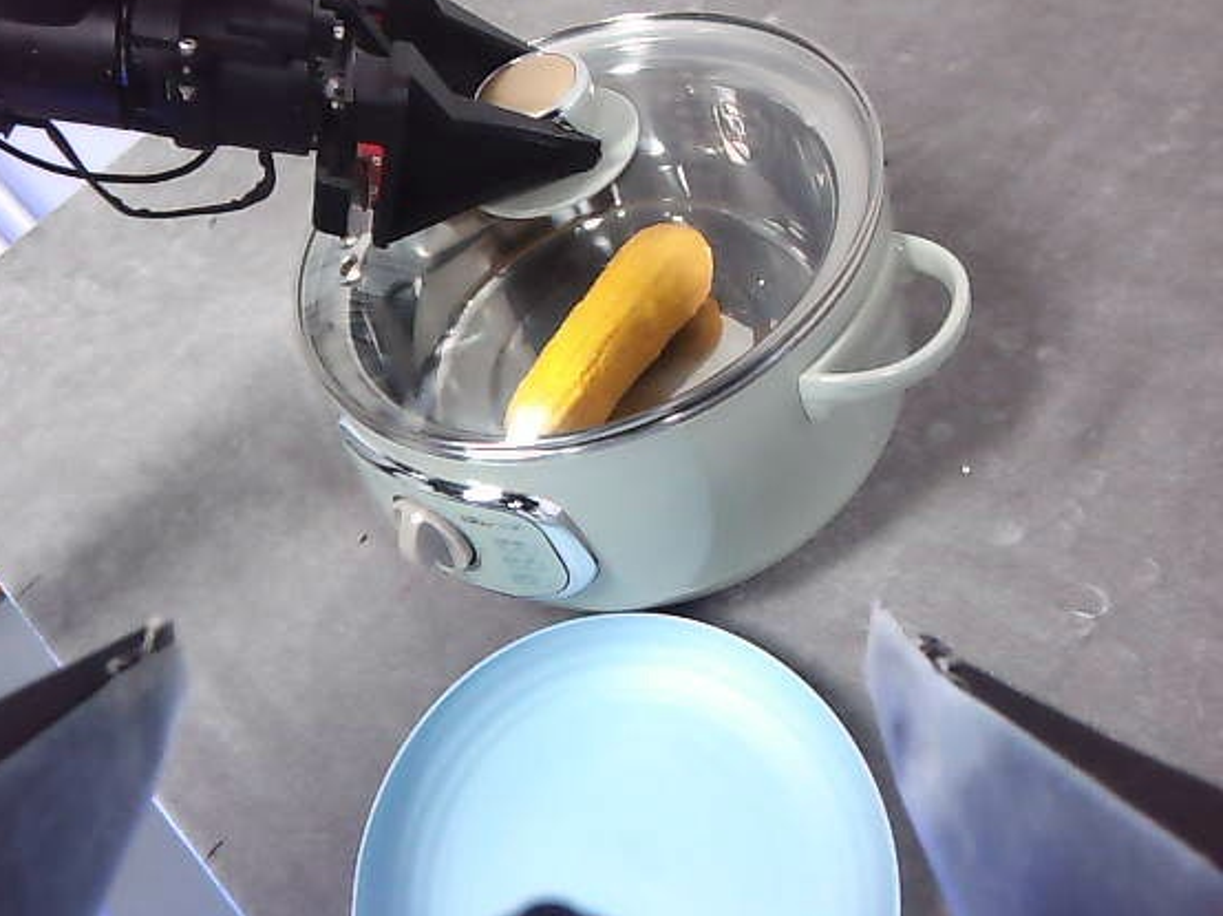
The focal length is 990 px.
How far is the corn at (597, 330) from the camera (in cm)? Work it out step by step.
True size ~ 4.2 cm
Edges: (572, 309), (646, 371)
Size in pixels = sqrt((646 - 572)**2 + (371 - 309)**2) = 97 px
Distance from the camera = focal length * true size / size in pixels = 990 * 4.2 / 97 = 42.9 cm
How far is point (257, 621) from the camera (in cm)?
50.1
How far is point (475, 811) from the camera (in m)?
0.403
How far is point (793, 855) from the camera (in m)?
0.354
